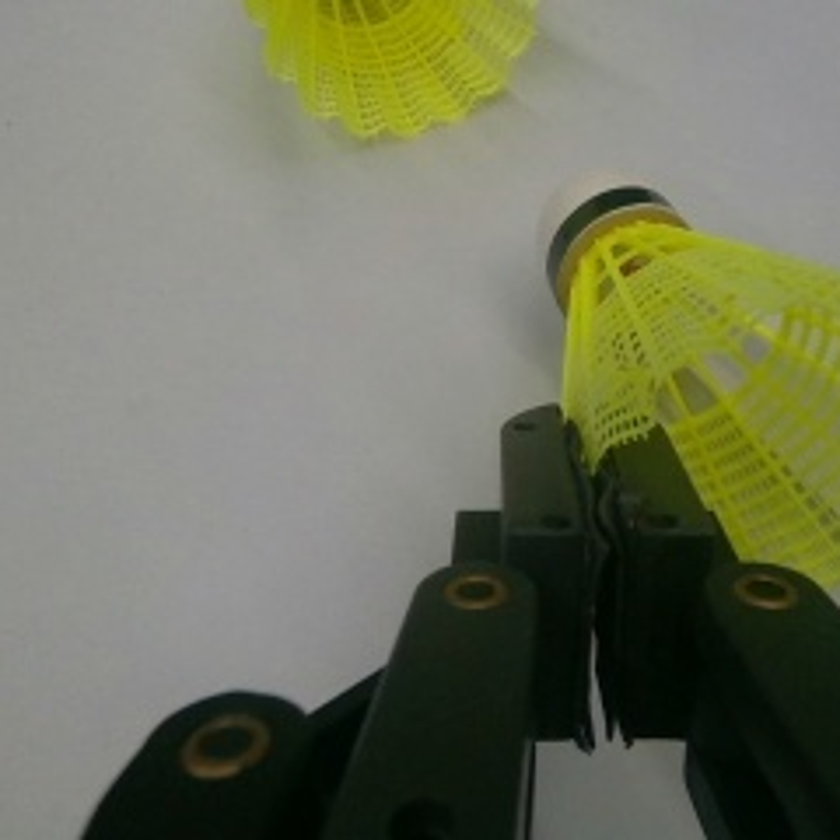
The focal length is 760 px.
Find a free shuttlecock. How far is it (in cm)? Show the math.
Location: (397, 54)
Edge pixels: (271, 70), (512, 70)
Span in pixels = 512 - 271 = 241 px
True span: about 5.6 cm
Distance from the camera = focal length * true span / span in pixels = 760 * 5.6 / 241 = 17.7 cm
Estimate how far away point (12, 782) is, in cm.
11.4
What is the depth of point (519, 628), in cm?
6.5
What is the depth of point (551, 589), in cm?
7.5
